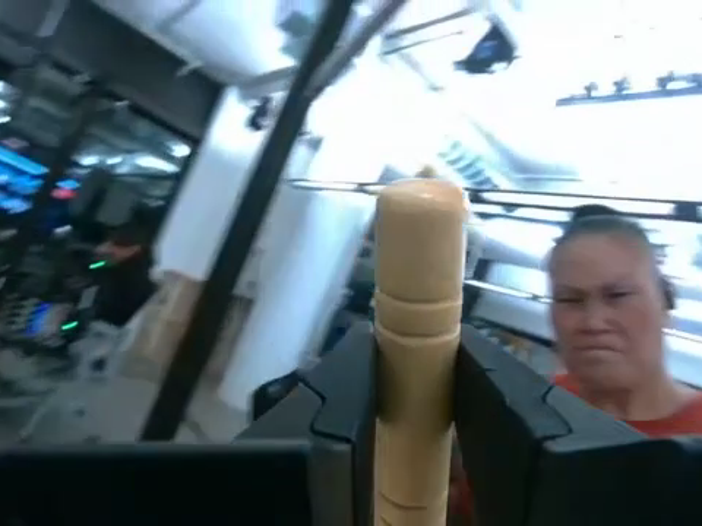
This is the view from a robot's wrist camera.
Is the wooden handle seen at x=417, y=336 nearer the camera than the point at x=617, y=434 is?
No.
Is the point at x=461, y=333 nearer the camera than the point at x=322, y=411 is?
No.
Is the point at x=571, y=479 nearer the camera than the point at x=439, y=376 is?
Yes.
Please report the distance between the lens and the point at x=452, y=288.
0.085 m.
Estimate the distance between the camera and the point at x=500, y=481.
0.068 m.
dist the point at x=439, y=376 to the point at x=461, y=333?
0.012 m.
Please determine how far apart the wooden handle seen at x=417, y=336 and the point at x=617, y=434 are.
0.037 m.
